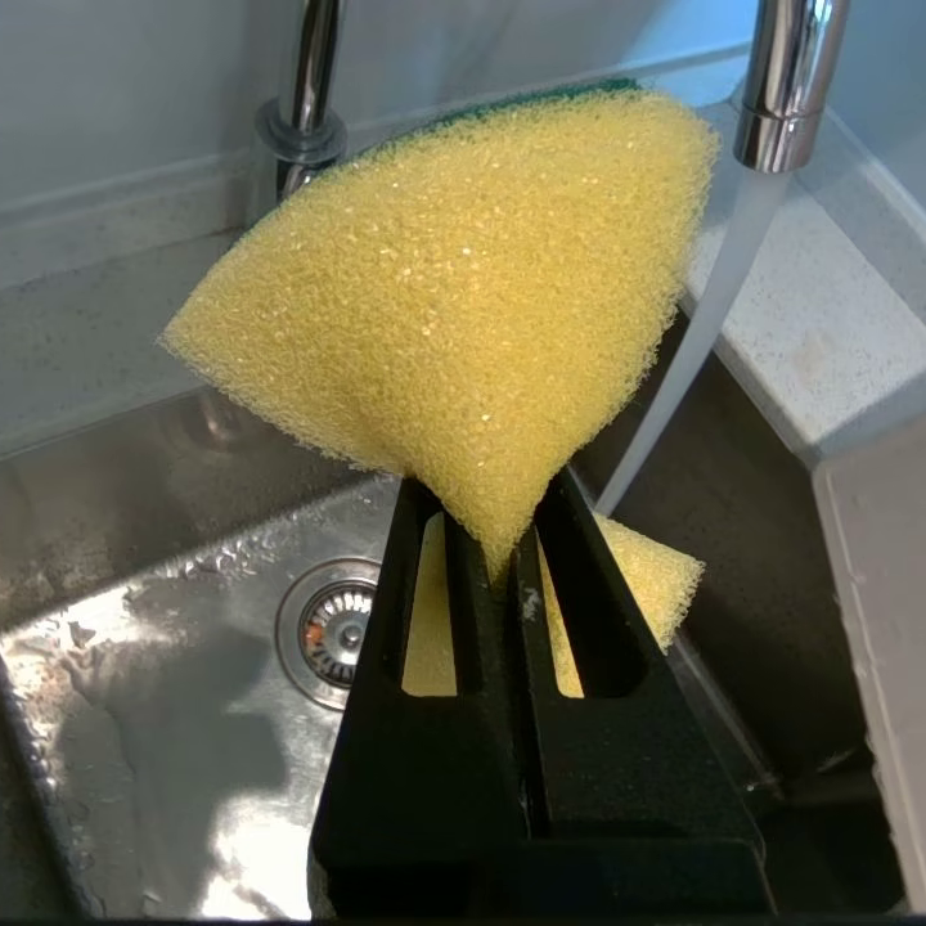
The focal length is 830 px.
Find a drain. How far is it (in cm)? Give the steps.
Position in the image: (326, 608)
Edge pixels: (304, 692), (337, 560)
Size in the image = √((337 - 304)² + (692 - 560)²) = 136 px
Real size ≈ 9.5 cm
Distance = focal length × real size / size in the image = 830 × 9.5 / 136 = 58.0 cm
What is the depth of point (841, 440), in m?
0.473
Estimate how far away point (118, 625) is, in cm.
53.3
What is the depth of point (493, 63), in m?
0.464
